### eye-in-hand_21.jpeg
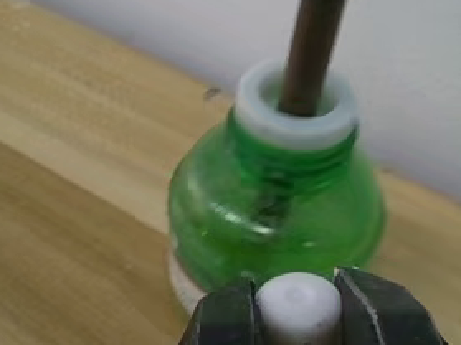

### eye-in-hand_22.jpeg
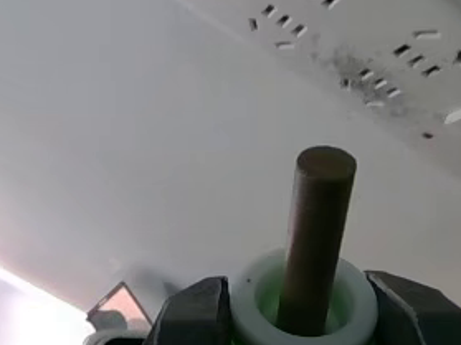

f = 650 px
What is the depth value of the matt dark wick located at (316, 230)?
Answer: roughly 0.080 metres
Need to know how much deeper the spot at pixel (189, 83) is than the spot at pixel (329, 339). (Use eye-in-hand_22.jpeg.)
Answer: roughly 0.302 metres
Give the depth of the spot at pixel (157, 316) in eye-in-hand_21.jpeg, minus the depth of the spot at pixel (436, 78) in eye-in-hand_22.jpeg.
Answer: -0.097 metres
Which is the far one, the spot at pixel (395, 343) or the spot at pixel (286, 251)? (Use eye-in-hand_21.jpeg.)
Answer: the spot at pixel (286, 251)
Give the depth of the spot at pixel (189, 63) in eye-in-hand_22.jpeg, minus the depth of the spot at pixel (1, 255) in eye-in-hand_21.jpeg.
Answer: 0.225 metres
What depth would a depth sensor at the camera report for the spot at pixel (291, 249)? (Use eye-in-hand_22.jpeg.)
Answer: roughly 0.085 metres
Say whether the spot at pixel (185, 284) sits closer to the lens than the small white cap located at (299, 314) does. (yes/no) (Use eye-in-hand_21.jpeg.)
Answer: no
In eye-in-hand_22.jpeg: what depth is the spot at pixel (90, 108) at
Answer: roughly 0.508 metres
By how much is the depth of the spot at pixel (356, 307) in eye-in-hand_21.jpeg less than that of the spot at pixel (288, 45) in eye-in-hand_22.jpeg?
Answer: 0.171 metres
